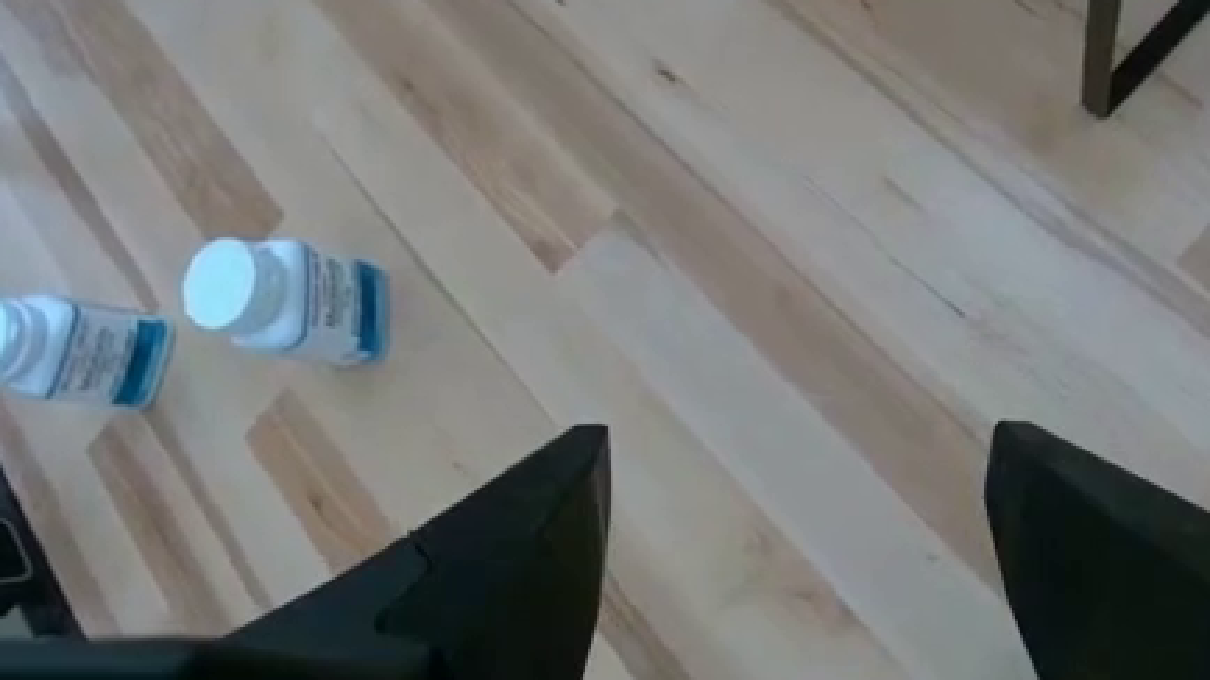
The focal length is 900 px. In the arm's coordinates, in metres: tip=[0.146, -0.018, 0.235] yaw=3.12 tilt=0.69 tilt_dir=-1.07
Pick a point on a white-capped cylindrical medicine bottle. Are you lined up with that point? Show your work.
White-capped cylindrical medicine bottle: at (277, 294)
Spot straight below the gripper: (1006, 503)
Error right in the image ≈ -0.280 m
Error up in the image ≈ 0.086 m
Image right, in the arm's axes = (cos(yaw), sin(yaw)) = (cos(3.12), sin(3.12)) = (-1.000, 0.022)
Image up, in the arm's axes = (-sin(yaw), cos(yaw)) = (-0.022, -1.000)
Move = error right × image right + error up × image up = -0.280 × (-1.000, 0.022) + 0.086 × (-0.022, -1.000) = (0.278, -0.092) m
New position = tip + move = (0.146, -0.018) + (0.278, -0.092) = (0.424, -0.110) m
Length of the move = √(0.278² + (-0.092)²) = 0.293 m
Lined up (within 0.02 m)? 0.293 ≥ 0.02, so no
